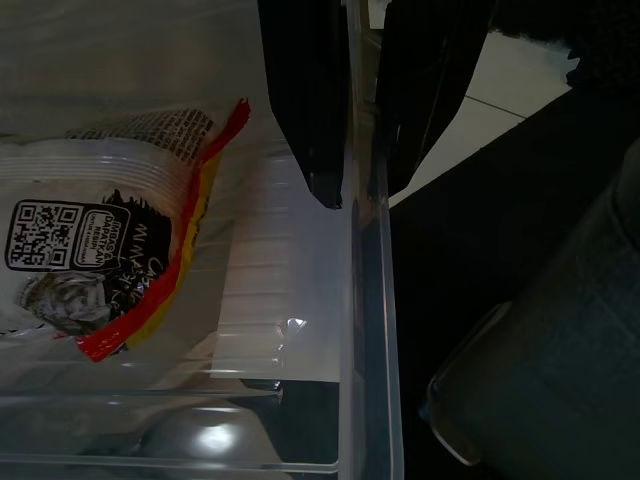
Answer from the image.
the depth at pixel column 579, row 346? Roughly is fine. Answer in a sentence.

The estimated depth of pixel column 579, row 346 from the camera is 7 inches.

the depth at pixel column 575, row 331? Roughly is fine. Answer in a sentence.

The estimated depth of pixel column 575, row 331 from the camera is 7 inches.

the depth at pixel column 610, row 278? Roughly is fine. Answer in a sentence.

The estimated depth of pixel column 610, row 278 from the camera is 6 inches.

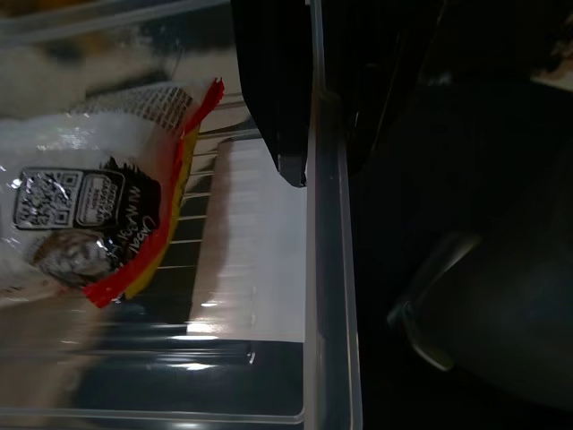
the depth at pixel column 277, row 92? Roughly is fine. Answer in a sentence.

The estimated depth of pixel column 277, row 92 from the camera is 3 inches.

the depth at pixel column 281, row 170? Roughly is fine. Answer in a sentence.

The estimated depth of pixel column 281, row 170 from the camera is 3 inches.

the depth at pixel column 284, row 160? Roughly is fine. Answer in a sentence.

The estimated depth of pixel column 284, row 160 from the camera is 3 inches.

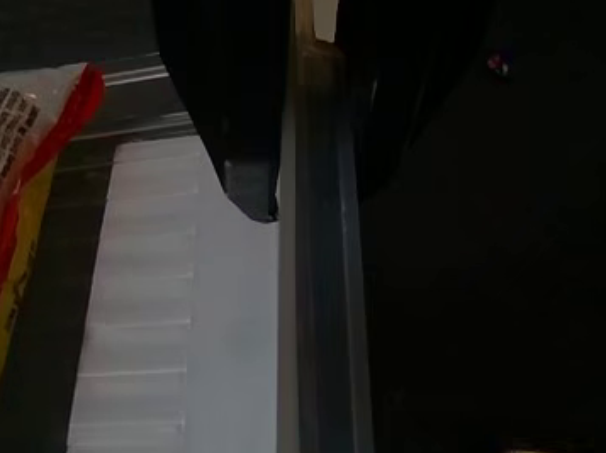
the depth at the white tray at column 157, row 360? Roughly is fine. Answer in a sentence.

The estimated depth of the white tray at column 157, row 360 from the camera is 6 inches.

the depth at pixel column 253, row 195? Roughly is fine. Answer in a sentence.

The estimated depth of pixel column 253, row 195 from the camera is 4 inches.

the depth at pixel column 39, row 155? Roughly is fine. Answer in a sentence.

The estimated depth of pixel column 39, row 155 from the camera is 6 inches.

